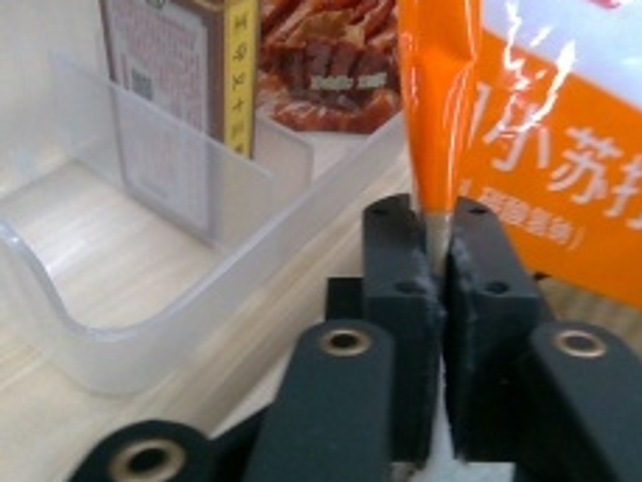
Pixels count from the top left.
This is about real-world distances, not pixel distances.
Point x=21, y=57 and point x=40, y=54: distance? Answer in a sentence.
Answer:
Point x=40, y=54 lies at a distance from point x=21, y=57 of about 9 mm.
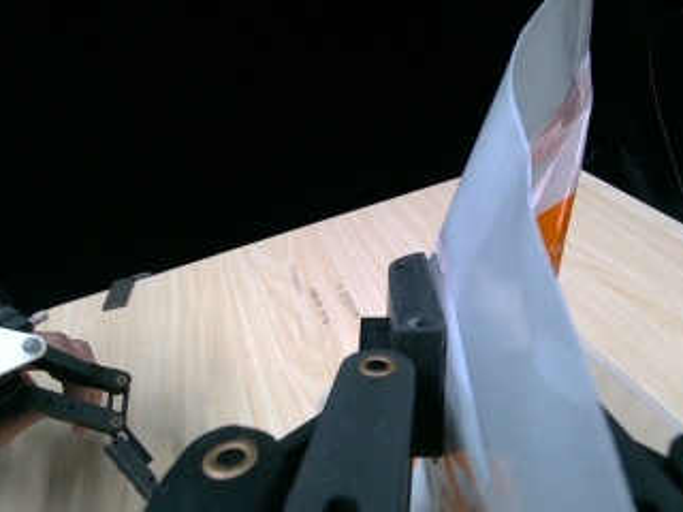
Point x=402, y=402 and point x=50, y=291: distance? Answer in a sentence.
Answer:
Point x=50, y=291 lies at a distance from point x=402, y=402 of about 874 mm.
